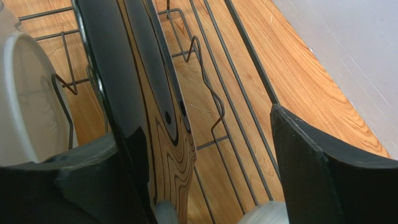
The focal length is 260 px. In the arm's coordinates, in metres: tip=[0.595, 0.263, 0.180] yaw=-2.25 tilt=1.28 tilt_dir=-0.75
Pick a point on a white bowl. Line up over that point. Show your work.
White bowl: pixel (3, 101)
Where the gripper would land: (192, 148)
Error right in the image ≈ -0.105 m
Error up in the image ≈ -0.004 m
Image right, in the arm's axes = (cos(yaw), sin(yaw)) = (cos(-2.25), sin(-2.25)) = (-0.628, -0.778)
Image up, in the arm's axes = (-sin(yaw), cos(yaw)) = (0.778, -0.628)
Move = error right · image right + error up · image up = -0.105 · (-0.628, -0.778) + (-0.004) · (0.778, -0.628) = (0.063, 0.084) m
New position = tip + move = (0.595, 0.263) + (0.063, 0.084) = (0.658, 0.347) m
Length of the move = √(0.063² + 0.084²) = 0.105 m
Lined up to begin with (within 0.02 m)? 0.105 ≥ 0.02, so no
